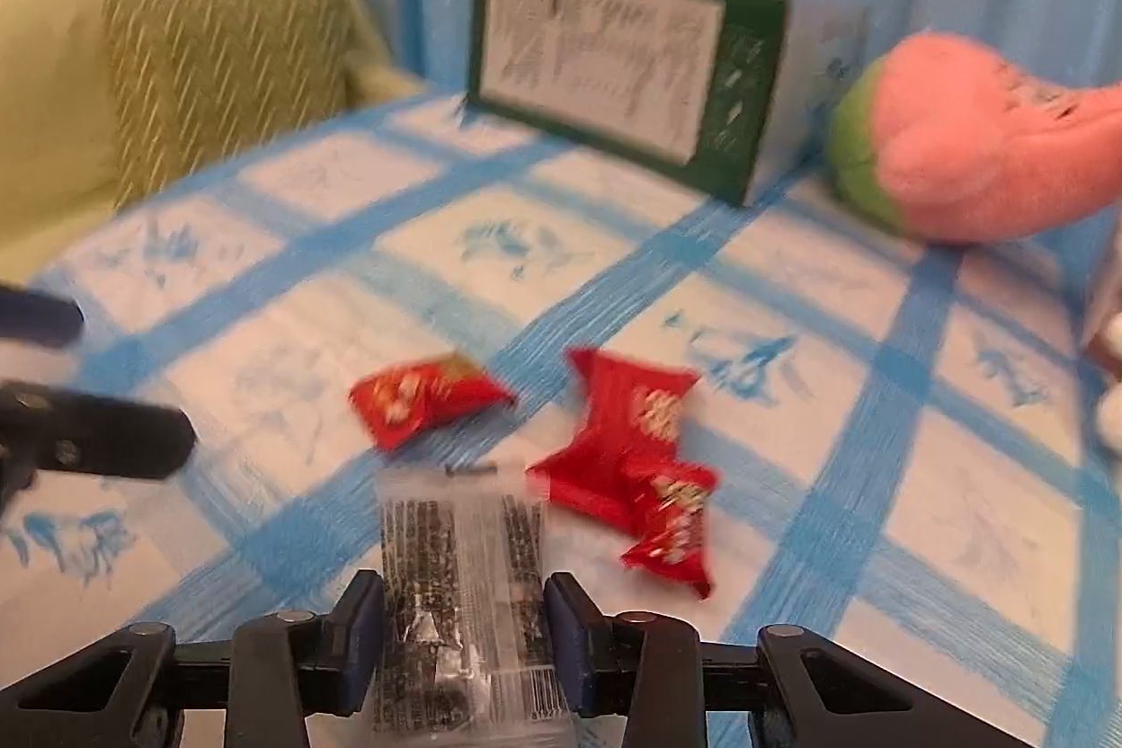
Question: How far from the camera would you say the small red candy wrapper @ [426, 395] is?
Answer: From the viewpoint of this photo, the small red candy wrapper @ [426, 395] is 21.0 centimeters away.

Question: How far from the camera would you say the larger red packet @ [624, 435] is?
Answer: From the viewpoint of this photo, the larger red packet @ [624, 435] is 19.3 centimeters away.

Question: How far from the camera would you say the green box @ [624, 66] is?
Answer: From the viewpoint of this photo, the green box @ [624, 66] is 33.4 centimeters away.

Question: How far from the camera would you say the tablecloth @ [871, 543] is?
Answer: From the viewpoint of this photo, the tablecloth @ [871, 543] is 18.7 centimeters away.

